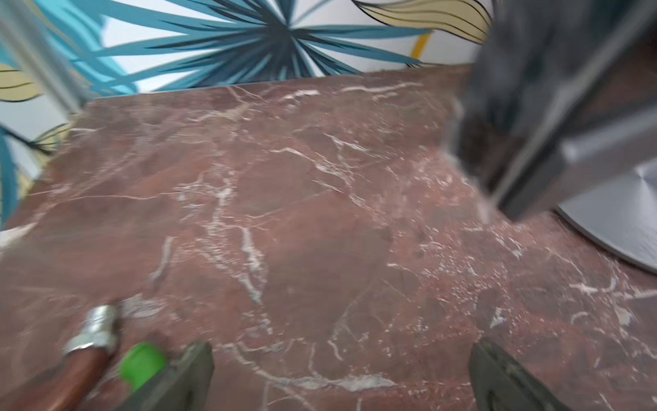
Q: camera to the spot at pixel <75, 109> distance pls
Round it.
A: Around 40 cm.
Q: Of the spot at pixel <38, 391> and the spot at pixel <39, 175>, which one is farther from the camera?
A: The spot at pixel <39, 175>.
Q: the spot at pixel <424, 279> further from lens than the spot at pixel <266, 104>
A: No.
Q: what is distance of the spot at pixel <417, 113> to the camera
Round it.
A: Around 34 cm.
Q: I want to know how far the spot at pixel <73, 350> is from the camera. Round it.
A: Around 18 cm.
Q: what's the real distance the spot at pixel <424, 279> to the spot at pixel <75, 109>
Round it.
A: Around 51 cm.
